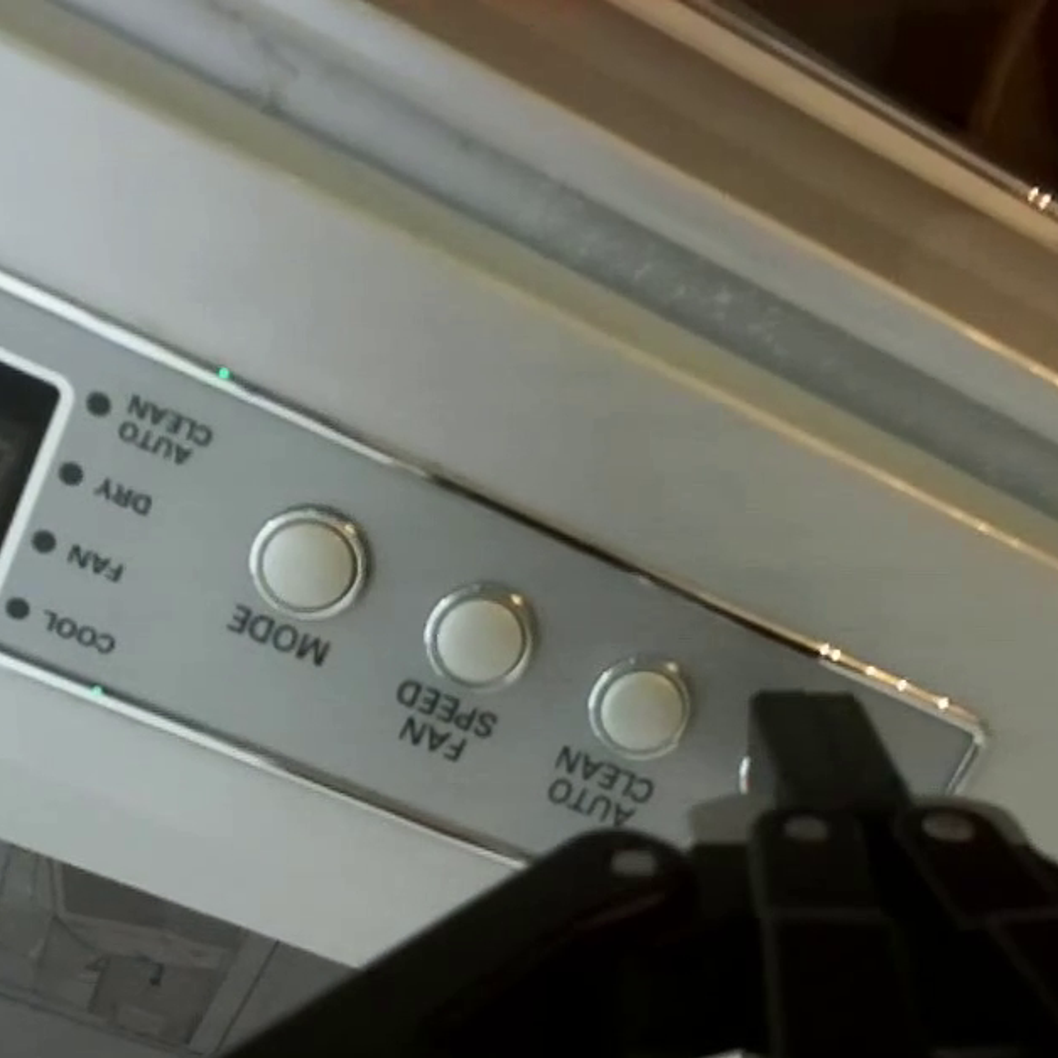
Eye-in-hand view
1. Depth reading at the neighboring white buttons?
6.8 in or so.
2. What gripper opening do I need for one of the neighboring white buttons?
Best guess: 0.6 in.
